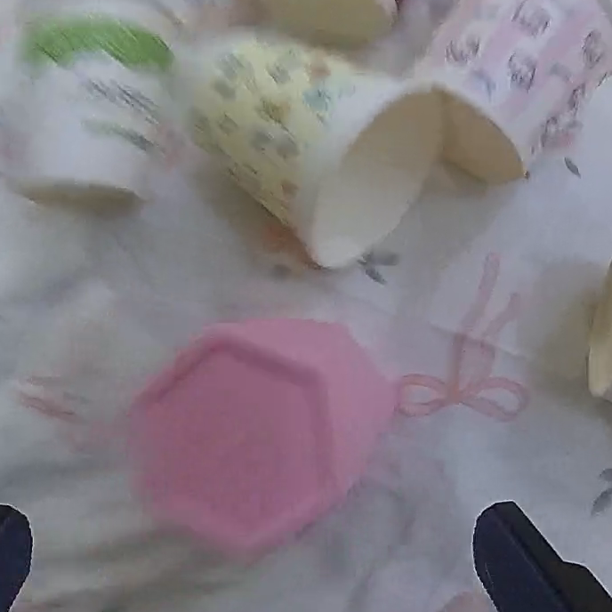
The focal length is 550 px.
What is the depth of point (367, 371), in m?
0.20
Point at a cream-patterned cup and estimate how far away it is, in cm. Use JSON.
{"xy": [335, 146], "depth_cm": 14.5}
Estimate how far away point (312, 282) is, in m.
0.21
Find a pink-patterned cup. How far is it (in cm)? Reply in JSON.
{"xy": [528, 37], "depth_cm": 13.6}
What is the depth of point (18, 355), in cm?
24.0
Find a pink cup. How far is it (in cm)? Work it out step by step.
Location: (266, 419)
Endpoints: (186, 347), (328, 510)
Apparent size = √((328 − 186)² + (510 − 347)²) = 216 px
Actual size ≈ 4.8 cm
Distance = focal length × actual size / apparent size = 550 × 4.8 / 216 = 12.2 cm
